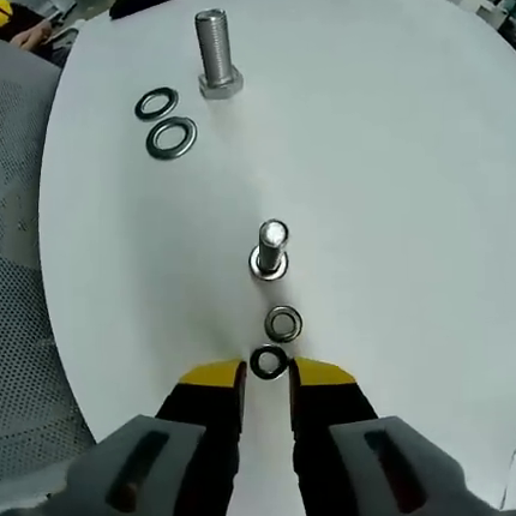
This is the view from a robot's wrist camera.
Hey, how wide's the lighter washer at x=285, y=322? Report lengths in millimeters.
20 millimeters
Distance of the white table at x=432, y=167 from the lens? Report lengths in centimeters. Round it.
15 centimeters
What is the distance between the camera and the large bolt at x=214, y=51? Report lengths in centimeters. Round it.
12 centimeters
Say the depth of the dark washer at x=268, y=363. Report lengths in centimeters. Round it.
13 centimeters
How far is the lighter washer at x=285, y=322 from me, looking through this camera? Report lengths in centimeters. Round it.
13 centimeters
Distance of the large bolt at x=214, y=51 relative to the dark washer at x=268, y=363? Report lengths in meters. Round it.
0.19 meters
